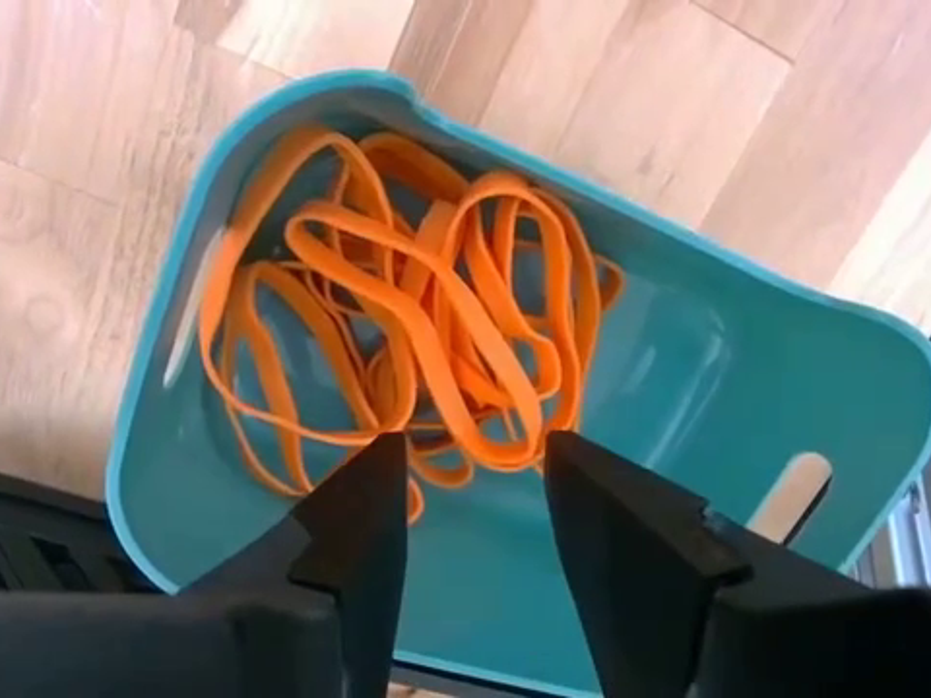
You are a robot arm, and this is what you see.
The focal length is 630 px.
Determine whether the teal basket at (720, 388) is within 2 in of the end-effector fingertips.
Nope

